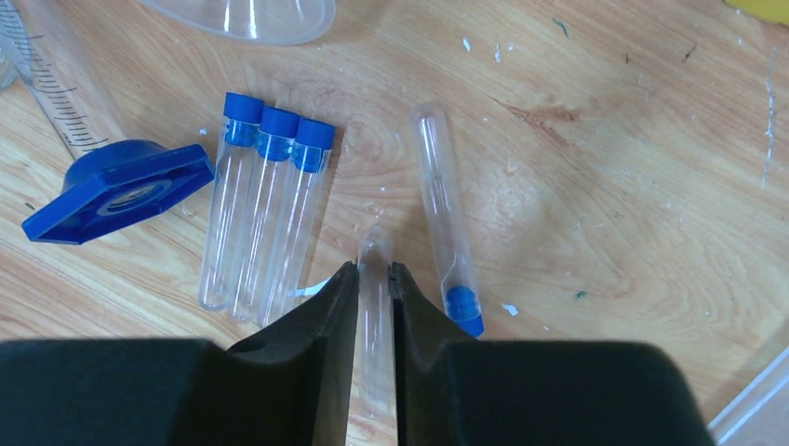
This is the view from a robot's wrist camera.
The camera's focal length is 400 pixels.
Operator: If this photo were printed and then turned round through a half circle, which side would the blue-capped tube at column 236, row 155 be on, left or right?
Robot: right
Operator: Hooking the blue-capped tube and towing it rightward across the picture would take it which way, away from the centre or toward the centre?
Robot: toward the centre
